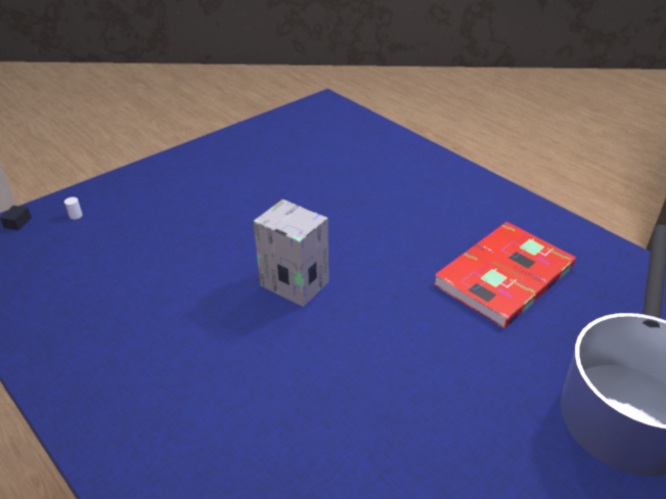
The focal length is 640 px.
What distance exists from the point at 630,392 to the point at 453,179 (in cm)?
52.7

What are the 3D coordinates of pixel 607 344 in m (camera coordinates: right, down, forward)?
(0.355, 0.123, 0.812)

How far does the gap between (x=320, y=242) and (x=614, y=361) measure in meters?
0.43

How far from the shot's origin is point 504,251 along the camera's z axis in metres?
1.00

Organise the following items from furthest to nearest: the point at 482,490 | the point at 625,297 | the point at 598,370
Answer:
the point at 625,297
the point at 598,370
the point at 482,490

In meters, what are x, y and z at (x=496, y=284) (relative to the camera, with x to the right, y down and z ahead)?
(0.243, 0.052, 0.940)

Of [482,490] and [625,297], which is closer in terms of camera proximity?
[482,490]

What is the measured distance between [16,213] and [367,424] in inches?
27.39

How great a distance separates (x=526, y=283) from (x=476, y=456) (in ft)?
0.99

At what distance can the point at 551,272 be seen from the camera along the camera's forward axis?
0.96 m

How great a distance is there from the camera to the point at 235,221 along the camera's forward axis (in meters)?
1.10

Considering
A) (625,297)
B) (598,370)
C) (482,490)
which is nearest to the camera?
(482,490)

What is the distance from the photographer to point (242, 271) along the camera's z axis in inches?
39.33

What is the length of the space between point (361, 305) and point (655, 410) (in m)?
0.41

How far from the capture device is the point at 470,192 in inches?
45.72

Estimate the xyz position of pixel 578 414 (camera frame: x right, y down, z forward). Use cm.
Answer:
(28.7, 19.3, 73.5)

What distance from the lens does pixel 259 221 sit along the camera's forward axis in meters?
0.89

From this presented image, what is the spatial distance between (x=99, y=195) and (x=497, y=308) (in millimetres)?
720

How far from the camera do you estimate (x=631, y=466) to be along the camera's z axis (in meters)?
0.71

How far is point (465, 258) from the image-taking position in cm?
98.8

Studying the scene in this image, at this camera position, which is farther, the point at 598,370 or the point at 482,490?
the point at 598,370

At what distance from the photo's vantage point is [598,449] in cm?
72.4
